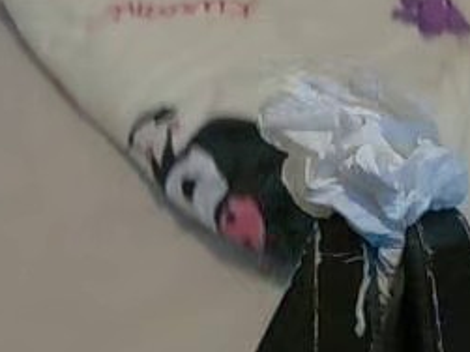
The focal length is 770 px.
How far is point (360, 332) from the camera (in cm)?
7.9
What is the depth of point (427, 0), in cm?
68.0
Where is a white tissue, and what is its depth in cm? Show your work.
Pixel: (366, 158)
Edge pixels: (294, 196), (421, 109)
Apparent span = √((421 - 294)² + (196 - 109)²) = 154 px
Real span ≈ 2.1 cm
Distance from the camera = focal length · real span / apparent span = 770 · 2.1 / 154 = 10.5 cm
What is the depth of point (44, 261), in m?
0.483
